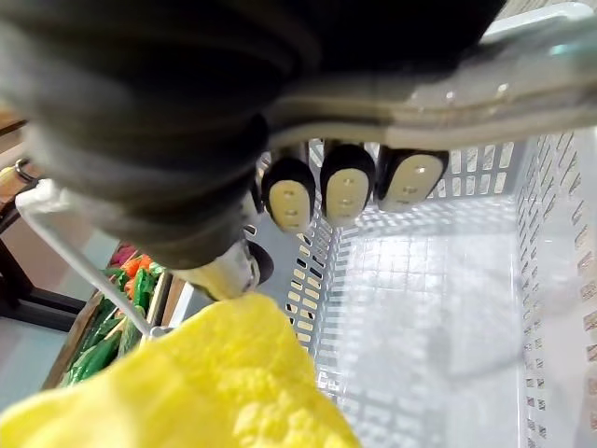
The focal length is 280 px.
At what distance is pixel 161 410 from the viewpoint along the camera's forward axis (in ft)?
0.24

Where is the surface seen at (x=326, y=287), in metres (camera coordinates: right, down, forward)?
(0.044, 0.067, 0.362)

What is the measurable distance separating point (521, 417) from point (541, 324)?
0.08 m

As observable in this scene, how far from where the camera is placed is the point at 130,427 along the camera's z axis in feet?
0.23

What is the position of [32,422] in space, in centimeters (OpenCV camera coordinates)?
(-6.8, 4.9, 7.1)

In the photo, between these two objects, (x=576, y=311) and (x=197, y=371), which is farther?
(x=576, y=311)

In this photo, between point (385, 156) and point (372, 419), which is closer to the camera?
point (385, 156)

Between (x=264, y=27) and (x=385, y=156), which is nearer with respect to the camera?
(x=264, y=27)

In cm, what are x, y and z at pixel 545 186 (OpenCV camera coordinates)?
(18.7, -3.6, 20.6)

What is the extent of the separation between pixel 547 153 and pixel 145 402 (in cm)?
27.3

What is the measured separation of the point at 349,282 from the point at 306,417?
286mm

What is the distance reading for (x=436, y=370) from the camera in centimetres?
26.9

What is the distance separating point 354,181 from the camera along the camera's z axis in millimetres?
87

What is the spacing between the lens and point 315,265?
34.6 centimetres

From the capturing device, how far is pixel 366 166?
8.3 centimetres

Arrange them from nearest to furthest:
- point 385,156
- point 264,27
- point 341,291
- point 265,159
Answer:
point 264,27, point 385,156, point 265,159, point 341,291

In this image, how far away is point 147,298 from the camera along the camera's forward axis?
0.60 m

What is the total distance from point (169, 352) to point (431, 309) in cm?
28.5

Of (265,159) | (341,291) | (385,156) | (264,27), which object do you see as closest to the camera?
(264,27)

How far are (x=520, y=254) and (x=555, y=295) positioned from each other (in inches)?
4.61

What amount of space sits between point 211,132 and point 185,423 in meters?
0.07

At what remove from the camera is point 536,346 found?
0.686 ft

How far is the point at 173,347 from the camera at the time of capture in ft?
0.27
